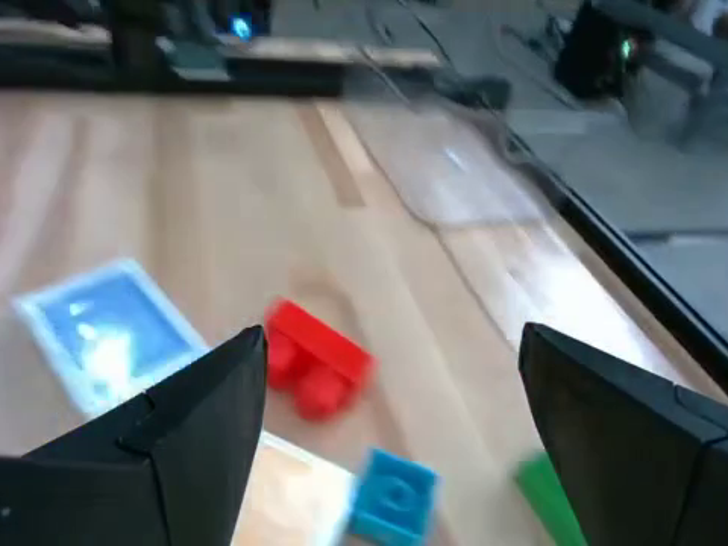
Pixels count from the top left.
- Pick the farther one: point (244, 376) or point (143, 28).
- point (143, 28)
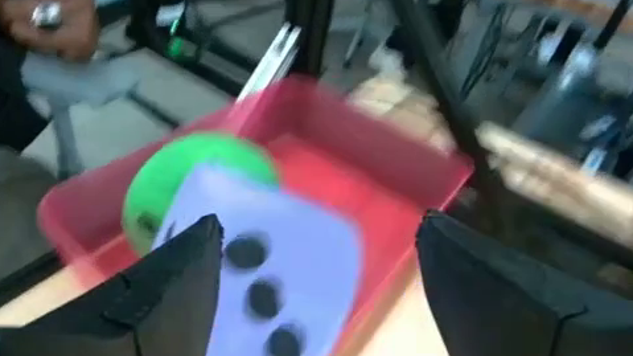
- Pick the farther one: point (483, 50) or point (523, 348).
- point (483, 50)
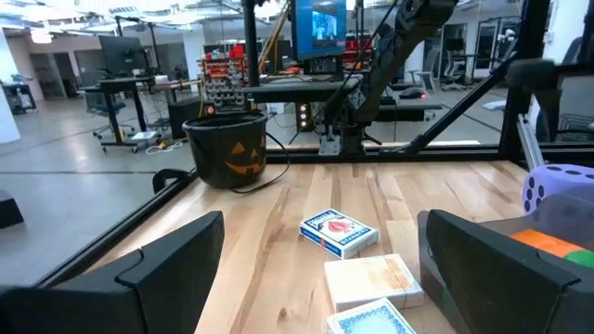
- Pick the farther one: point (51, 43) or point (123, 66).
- point (51, 43)
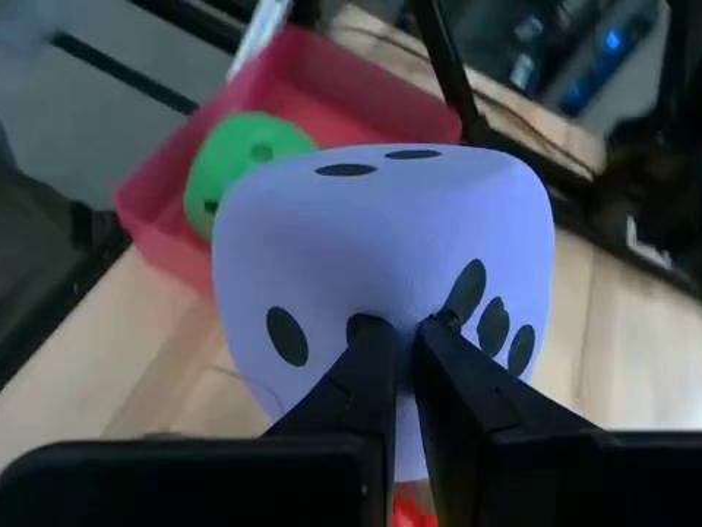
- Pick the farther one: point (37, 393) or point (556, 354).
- point (556, 354)
